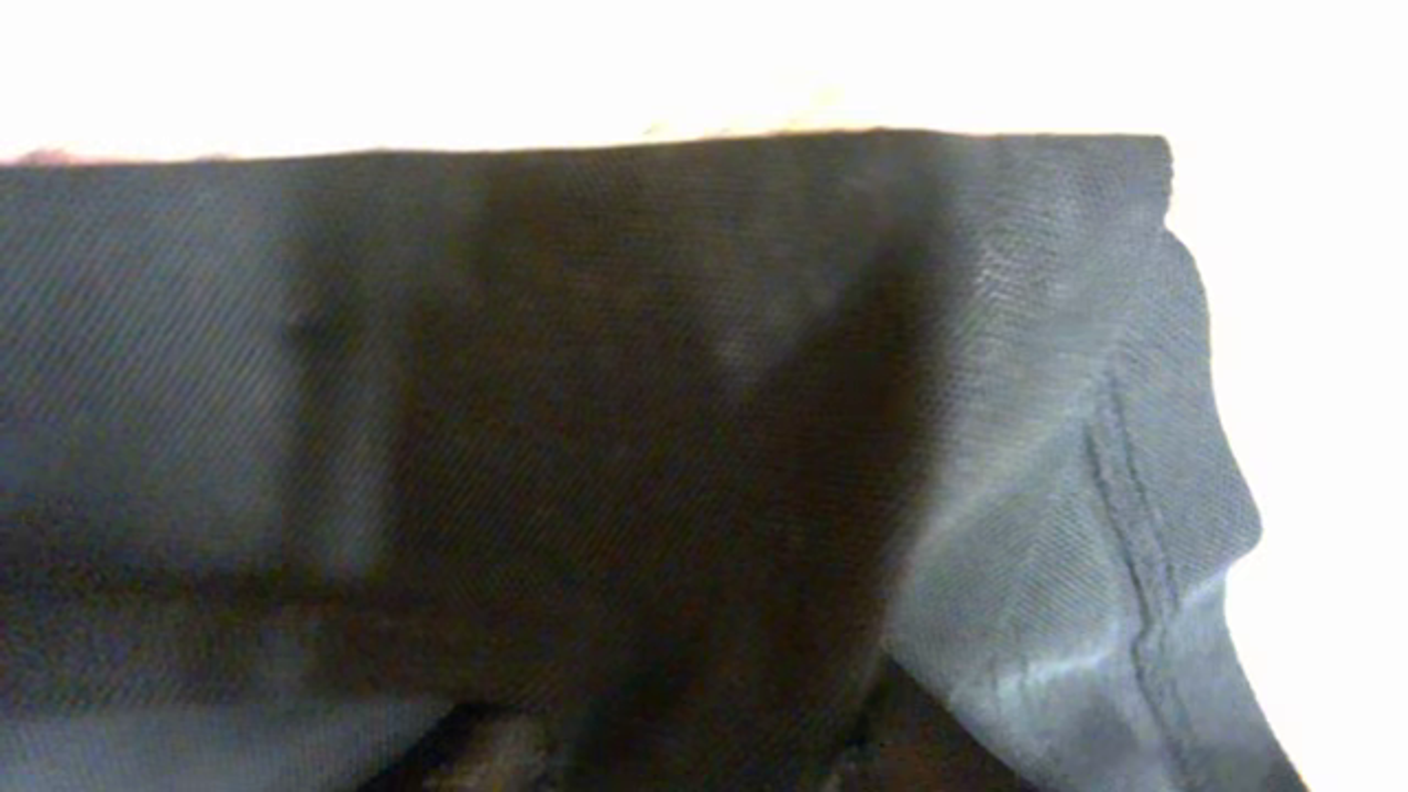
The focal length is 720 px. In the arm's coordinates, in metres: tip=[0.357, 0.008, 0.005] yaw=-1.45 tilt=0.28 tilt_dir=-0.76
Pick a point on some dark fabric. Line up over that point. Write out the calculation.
Dark fabric: at (568, 436)
Going straight down, the gripper lands at: (683, 620)
Gap right in the picture ≈ -0.016 m
Gap up in the picture ≈ 0.027 m
Picture right, in the arm's axes = (cos(yaw), sin(yaw)) = (cos(-1.45), sin(-1.45)) = (0.121, -0.993)
Picture up, in the arm's axes = (-sin(yaw), cos(yaw)) = (0.993, 0.121)
Move = gap right × picture right + gap up × picture up = -0.016 × (0.121, -0.993) + 0.027 × (0.993, 0.121) = (0.025, 0.019) m
Target = tip + move = (0.357, 0.008) + (0.025, 0.019) = (0.382, 0.027) m
Distance to move = √(0.025² + 0.019²) = 0.031 m
Lined up to begin with (within 0.02 m)? 0.031 ≥ 0.02, so no
